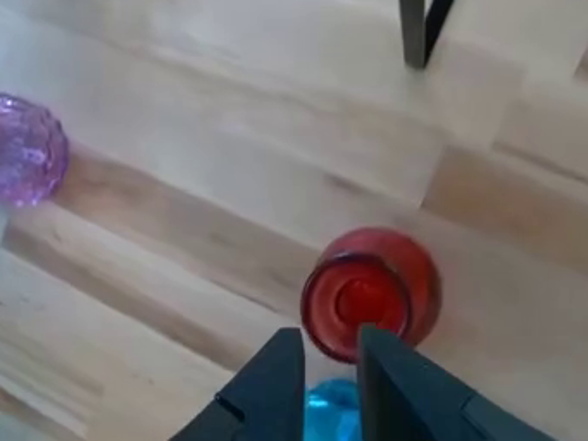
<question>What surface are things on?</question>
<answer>A light wooden tabletop</answer>
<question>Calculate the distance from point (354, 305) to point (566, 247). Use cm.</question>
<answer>approximately 14.2cm</answer>
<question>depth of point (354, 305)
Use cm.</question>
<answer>approximately 21.6cm</answer>
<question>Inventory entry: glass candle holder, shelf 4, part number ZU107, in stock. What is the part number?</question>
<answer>The part number is ZU107.</answer>
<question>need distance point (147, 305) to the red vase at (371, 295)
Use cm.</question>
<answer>approximately 18.5cm</answer>
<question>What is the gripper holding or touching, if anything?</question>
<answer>A shiny blue object is visible between the gripper's fingers, but it isn't clear whether they are touching it.</answer>
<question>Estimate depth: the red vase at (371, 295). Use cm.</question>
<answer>approximately 21.4cm</answer>
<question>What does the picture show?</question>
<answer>A robot gripper is above a wooden surface with a round red glass-like container, a shiny blue object between its fingers, and a purple faceted object at the left edge.</answer>
